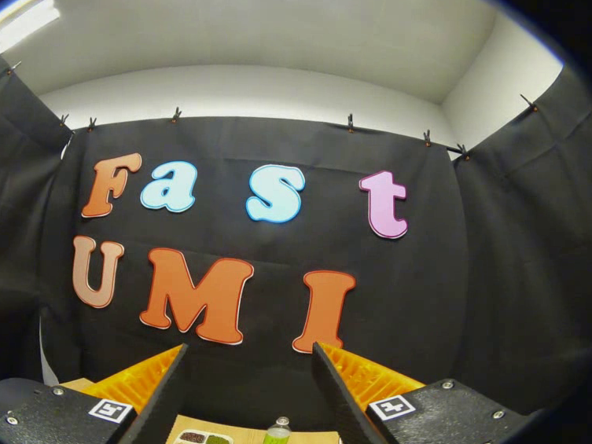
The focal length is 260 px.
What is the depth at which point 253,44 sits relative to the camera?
1.590 meters

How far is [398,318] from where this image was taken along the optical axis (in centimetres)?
72.6

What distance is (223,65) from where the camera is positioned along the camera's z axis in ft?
5.593

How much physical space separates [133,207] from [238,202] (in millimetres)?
403

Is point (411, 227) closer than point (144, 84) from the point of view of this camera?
Yes

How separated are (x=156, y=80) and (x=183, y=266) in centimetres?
186.8

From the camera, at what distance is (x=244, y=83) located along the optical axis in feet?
5.338

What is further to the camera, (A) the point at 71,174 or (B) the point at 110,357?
(A) the point at 71,174

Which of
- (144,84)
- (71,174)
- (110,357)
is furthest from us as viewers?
(144,84)

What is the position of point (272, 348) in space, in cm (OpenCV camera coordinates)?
(-5.6, 42.8, 66.6)

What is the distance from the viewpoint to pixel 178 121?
95.2cm

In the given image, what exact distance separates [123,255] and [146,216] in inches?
7.17

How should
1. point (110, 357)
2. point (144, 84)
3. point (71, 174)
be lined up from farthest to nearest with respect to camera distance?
point (144, 84) > point (71, 174) > point (110, 357)

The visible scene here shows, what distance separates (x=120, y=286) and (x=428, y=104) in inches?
105.14

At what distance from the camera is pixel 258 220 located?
82.3 centimetres

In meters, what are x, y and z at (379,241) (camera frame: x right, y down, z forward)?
(0.287, 0.072, 0.827)

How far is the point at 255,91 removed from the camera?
5.266ft

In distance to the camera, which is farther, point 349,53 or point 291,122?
point 349,53

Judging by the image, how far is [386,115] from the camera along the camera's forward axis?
164.3 centimetres

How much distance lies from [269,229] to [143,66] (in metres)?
2.216

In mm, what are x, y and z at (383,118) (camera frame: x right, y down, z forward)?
(666, -848, 1625)

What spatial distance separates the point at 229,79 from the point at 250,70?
23.0cm

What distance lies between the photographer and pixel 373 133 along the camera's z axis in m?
1.037
